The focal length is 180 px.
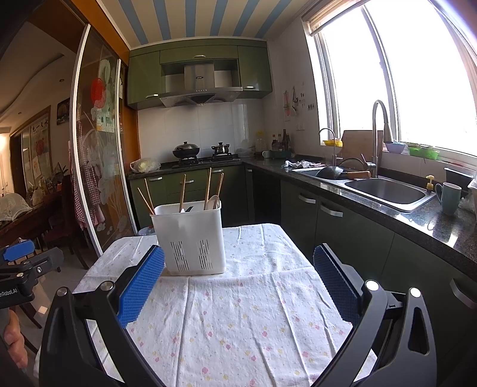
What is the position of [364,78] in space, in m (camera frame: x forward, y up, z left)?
(0.922, 0.908, -0.970)

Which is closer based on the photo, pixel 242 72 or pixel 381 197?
pixel 381 197

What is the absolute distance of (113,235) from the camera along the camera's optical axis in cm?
131.7

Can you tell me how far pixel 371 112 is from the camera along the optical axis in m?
0.97

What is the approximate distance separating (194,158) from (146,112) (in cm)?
100.2

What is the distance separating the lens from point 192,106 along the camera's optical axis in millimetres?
2204

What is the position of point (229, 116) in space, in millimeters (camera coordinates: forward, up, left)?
(2353, 1101, 94)

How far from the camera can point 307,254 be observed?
2.934ft

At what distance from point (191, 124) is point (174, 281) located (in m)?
2.28

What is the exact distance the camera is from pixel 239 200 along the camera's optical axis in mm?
2101

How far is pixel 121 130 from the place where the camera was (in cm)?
162.7

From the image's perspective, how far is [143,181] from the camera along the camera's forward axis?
1.80m

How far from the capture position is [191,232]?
1.156 ft

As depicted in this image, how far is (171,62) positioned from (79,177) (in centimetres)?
167.0

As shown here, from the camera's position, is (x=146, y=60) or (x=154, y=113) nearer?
(x=146, y=60)

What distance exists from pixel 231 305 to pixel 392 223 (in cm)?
46.1

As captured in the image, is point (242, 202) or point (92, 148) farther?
point (242, 202)

